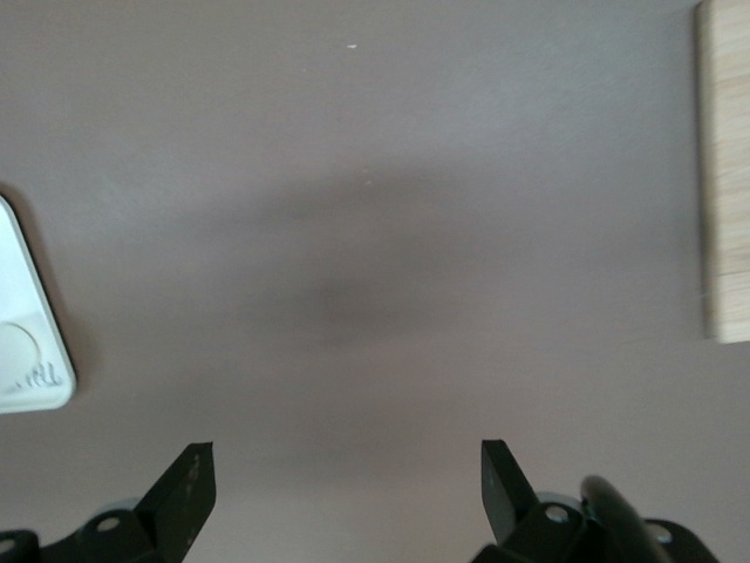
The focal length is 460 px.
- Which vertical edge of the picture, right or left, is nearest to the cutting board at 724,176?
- Right.
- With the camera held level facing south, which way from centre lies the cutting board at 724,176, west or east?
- West.
